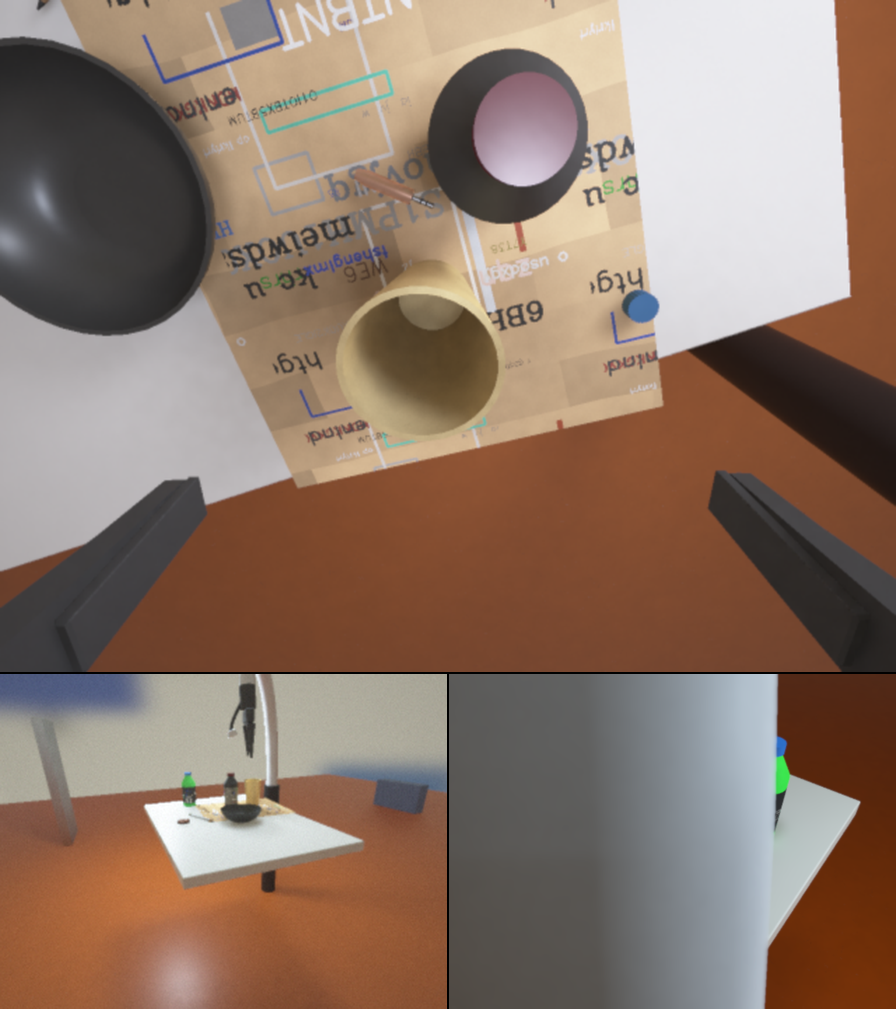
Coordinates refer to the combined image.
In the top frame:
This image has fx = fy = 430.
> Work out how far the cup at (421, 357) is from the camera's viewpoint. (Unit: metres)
around 0.256 metres
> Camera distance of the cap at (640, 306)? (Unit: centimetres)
around 27.6 centimetres
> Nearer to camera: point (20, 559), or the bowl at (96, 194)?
the bowl at (96, 194)
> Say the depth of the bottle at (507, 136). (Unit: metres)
around 0.125 metres
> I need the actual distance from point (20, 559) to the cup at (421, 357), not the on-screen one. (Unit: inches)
around 16.3 inches
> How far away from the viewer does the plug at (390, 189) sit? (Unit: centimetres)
around 25.3 centimetres
